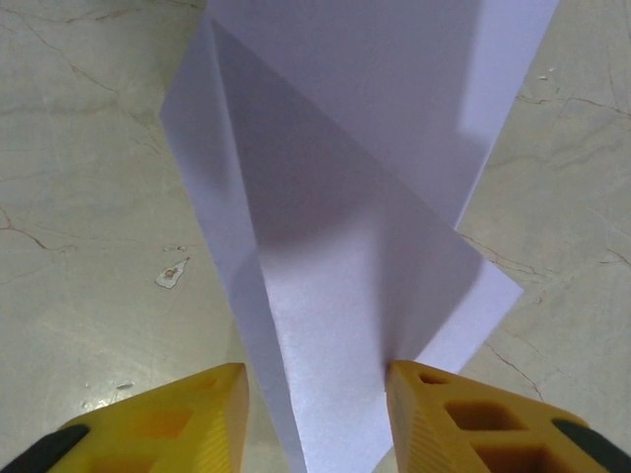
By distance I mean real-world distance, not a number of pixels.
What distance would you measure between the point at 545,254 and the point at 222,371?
0.106 metres

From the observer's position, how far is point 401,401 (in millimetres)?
80

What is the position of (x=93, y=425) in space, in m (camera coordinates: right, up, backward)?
(-0.037, -0.032, -0.065)

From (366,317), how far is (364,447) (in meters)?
0.038

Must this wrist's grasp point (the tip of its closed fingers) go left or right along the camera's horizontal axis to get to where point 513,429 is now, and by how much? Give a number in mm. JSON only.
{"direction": "right", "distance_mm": 32}

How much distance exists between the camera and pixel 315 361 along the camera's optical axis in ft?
0.322

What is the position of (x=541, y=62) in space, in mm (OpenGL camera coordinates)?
(75, 57, -125)

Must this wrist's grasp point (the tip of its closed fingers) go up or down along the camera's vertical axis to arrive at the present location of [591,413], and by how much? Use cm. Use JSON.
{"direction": "down", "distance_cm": 2.2}

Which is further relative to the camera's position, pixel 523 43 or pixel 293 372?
pixel 523 43

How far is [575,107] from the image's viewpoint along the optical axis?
0.126 m

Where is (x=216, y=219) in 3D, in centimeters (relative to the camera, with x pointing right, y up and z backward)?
(-2.6, 0.5, -10.7)

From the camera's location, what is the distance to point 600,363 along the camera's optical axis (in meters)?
0.125

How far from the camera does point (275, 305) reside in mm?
96

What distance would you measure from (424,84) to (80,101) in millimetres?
103

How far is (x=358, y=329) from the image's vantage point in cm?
9.9

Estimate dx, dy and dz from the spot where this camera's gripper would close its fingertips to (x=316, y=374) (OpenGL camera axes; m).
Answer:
(0.000, 0.000, -0.006)

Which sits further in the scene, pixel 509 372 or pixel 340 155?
pixel 509 372

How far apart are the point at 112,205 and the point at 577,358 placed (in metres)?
0.153

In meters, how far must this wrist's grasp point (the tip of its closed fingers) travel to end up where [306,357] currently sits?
0.008

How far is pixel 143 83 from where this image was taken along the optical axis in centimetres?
11.6

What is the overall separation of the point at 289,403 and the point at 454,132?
0.303 feet

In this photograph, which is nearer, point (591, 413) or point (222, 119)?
point (222, 119)

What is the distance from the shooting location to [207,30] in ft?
0.351

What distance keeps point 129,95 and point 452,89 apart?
98mm

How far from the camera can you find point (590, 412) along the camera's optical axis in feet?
0.407
